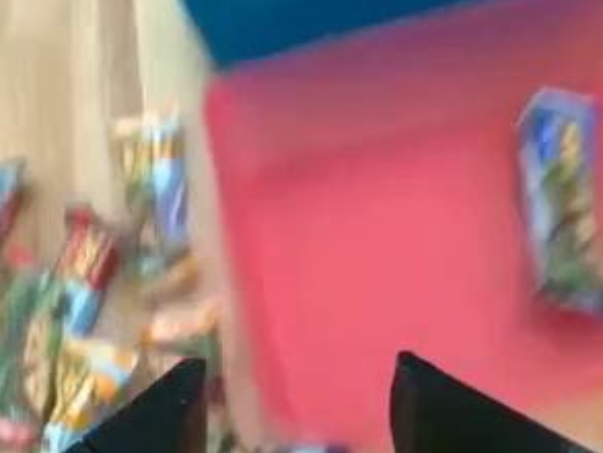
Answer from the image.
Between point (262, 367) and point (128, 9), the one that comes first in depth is point (262, 367).
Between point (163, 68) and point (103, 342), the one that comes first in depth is point (103, 342).
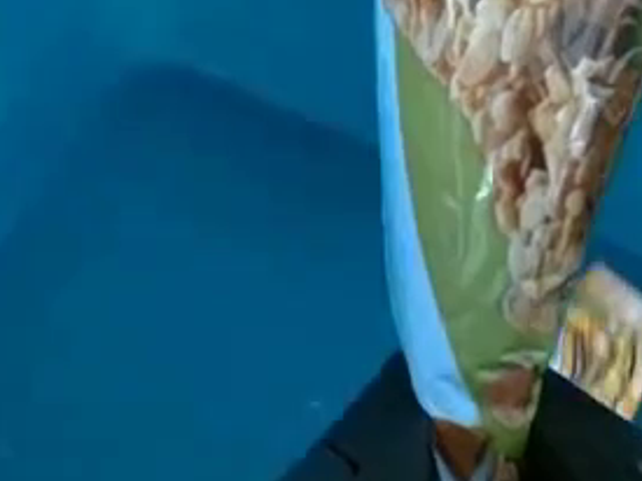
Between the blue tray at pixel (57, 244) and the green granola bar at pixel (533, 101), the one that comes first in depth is the green granola bar.
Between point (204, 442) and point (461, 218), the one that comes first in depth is point (461, 218).
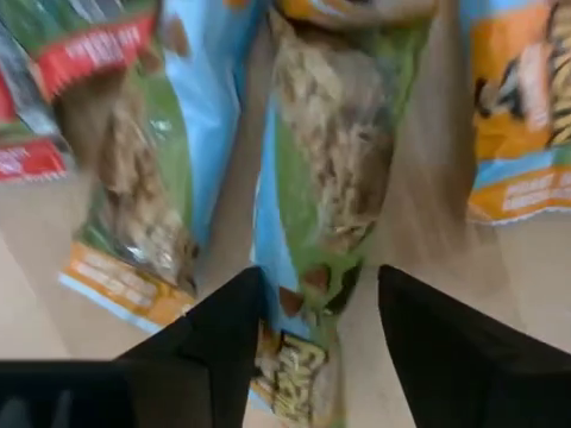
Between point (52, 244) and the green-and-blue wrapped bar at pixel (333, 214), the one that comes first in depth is the green-and-blue wrapped bar at pixel (333, 214).
